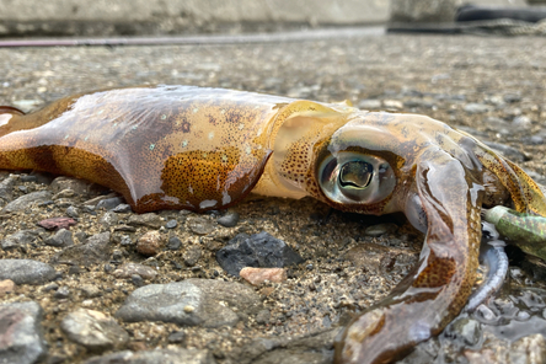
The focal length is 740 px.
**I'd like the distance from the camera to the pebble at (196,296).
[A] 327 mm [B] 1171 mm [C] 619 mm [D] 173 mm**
[D] 173 mm

